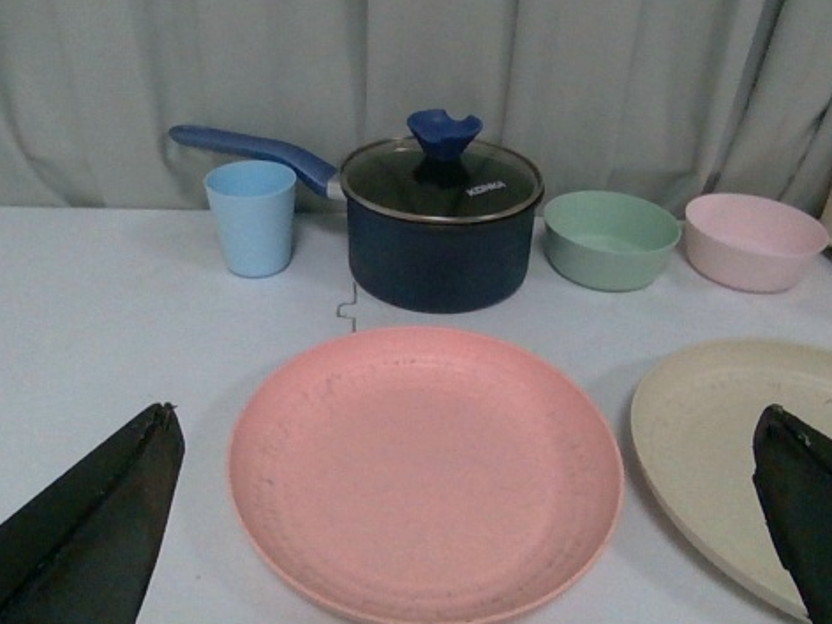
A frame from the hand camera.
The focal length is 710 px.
Please report the left/right offset of the beige plate at pixel (700, 402) from the gripper. Answer in millimeters. A rough figure will do. Answer: 200 mm to the right.
I need the approach-axis distance from the fingertips to the pink plate at pixel (427, 480). Answer in millimeters. A rough figure will do. Answer: 222 mm.
if the hand moves 600 mm straight ahead, does it still fall short of the beige plate at pixel (700, 402) Answer: Nope.
